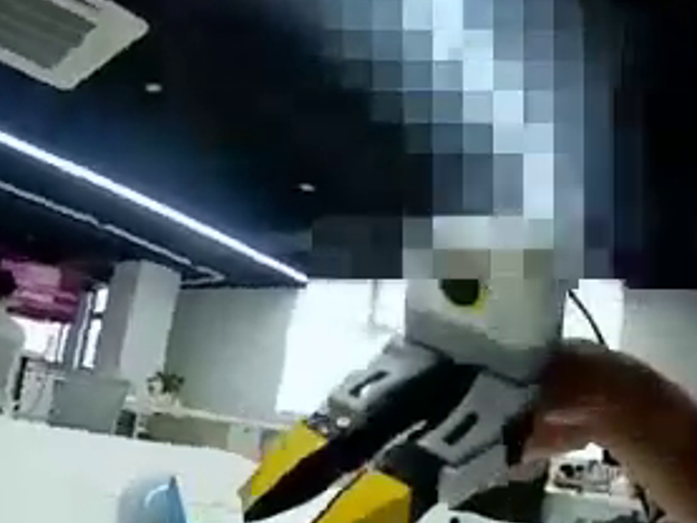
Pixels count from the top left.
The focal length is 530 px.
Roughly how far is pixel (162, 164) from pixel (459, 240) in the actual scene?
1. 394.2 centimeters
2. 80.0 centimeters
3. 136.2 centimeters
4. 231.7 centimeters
1.
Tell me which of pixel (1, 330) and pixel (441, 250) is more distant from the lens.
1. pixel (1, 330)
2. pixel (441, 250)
1.
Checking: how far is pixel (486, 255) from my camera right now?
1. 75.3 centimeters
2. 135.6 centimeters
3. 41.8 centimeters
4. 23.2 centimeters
4.
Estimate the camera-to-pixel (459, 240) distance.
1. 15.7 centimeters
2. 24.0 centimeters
2.
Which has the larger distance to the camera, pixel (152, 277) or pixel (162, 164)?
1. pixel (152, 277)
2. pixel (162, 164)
1.
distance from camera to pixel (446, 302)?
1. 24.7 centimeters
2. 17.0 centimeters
1.
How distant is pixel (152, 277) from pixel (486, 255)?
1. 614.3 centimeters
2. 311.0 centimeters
1.
